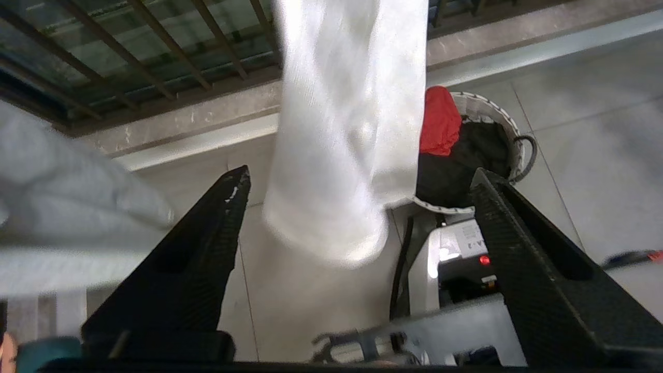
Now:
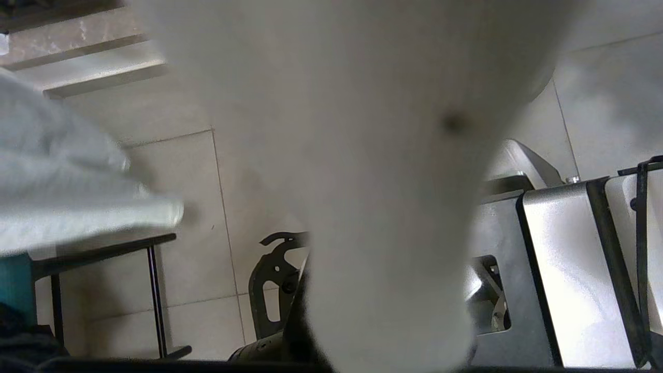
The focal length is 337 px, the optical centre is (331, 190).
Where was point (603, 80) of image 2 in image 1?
[586, 151]
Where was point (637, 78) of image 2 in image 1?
[616, 148]
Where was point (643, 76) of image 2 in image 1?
[620, 147]
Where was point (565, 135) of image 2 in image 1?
[559, 202]
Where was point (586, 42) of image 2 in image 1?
[565, 119]
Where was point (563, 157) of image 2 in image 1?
[560, 222]
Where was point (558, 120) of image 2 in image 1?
[551, 188]
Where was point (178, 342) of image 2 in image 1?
out of view
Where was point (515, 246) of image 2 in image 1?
[510, 338]
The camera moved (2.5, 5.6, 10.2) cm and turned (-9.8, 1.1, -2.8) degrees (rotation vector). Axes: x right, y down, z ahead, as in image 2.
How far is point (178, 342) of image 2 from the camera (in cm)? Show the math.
In image 1: out of view, so can't triangulate
Estimated depth ≈ 110.8 cm
